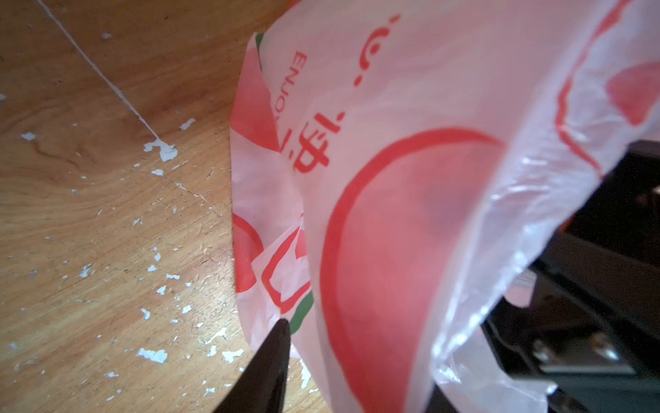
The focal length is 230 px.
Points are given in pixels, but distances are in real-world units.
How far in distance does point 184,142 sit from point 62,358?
5.86 inches

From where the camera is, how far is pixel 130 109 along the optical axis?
0.14 m

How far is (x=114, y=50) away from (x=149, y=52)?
0.62 inches

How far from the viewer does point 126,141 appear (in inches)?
5.45

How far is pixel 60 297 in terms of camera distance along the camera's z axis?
140mm

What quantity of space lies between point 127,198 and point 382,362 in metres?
0.17

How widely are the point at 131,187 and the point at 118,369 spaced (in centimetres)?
12.3

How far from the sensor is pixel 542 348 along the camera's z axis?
0.09m

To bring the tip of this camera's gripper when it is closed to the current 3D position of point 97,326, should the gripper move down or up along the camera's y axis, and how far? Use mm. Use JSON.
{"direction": "down", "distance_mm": 27}

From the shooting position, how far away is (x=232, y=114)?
0.526ft

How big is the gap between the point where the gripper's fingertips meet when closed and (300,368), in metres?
0.19

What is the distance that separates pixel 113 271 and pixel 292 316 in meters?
0.13

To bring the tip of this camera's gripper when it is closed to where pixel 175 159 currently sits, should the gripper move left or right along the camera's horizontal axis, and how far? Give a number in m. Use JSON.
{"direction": "left", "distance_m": 0.104}

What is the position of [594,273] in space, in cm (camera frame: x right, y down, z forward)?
(7.7, 2.1, 6.9)

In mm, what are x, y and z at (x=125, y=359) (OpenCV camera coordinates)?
(-148, 106, 163)

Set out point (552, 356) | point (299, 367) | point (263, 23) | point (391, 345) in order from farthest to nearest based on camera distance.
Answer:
point (299, 367) → point (263, 23) → point (552, 356) → point (391, 345)

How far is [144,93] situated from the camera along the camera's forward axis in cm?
13.8

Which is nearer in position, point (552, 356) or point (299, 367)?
point (552, 356)

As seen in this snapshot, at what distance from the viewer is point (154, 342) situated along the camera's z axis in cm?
17.0

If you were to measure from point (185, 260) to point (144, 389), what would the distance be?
0.10m

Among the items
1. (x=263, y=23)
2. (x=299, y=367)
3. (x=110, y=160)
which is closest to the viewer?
(x=110, y=160)

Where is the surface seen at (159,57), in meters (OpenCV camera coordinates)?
(-0.105, -0.078, 0.137)

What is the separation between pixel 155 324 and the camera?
0.17 m

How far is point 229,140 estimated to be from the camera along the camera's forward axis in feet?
0.54

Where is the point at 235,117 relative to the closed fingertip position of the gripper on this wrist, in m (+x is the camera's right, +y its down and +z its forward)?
(-0.069, -0.104, 0.067)

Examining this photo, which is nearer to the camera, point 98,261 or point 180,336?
point 98,261

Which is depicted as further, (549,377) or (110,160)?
(110,160)
